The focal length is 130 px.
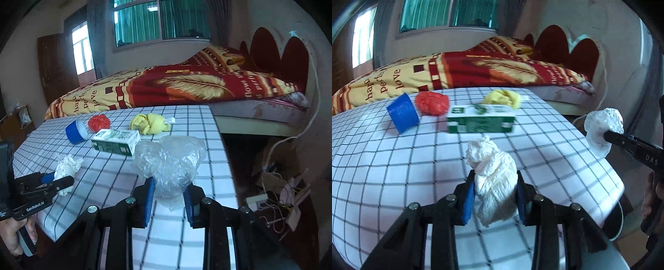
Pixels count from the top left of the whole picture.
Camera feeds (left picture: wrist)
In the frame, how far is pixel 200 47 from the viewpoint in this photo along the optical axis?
4.795 feet

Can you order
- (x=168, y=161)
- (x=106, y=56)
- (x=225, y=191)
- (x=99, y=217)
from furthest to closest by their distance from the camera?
(x=106, y=56), (x=225, y=191), (x=168, y=161), (x=99, y=217)

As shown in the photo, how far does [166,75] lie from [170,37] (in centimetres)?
159.6

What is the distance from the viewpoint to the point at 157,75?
61.7 centimetres

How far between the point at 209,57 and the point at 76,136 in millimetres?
1443

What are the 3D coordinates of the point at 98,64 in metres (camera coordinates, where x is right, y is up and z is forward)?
(-1.137, 1.312, 1.604)

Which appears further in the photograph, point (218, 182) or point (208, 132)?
point (208, 132)

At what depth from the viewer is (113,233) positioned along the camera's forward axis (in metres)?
0.05

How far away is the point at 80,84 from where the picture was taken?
2194mm

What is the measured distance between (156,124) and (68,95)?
903 millimetres

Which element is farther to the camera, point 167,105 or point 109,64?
point 109,64

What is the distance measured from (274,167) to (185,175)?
906 millimetres

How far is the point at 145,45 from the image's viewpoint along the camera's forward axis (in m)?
1.53

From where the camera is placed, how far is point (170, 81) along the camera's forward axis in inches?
20.78

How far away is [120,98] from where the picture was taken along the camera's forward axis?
1.804 feet

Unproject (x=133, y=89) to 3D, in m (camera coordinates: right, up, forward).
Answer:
(-0.157, 0.250, 0.537)

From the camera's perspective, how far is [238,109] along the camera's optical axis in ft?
1.70
